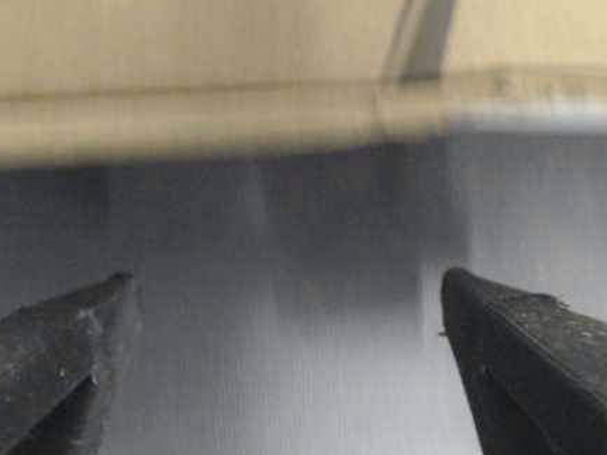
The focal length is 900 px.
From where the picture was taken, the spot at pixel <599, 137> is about 16.6 centimetres away.
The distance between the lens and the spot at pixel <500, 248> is 16.7 centimetres.
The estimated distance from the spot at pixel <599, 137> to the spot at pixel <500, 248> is 2.7 centimetres.
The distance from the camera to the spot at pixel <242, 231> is 16.5 centimetres.
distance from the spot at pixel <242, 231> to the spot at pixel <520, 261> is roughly 5.2 centimetres
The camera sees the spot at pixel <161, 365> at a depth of 16.6 centimetres.
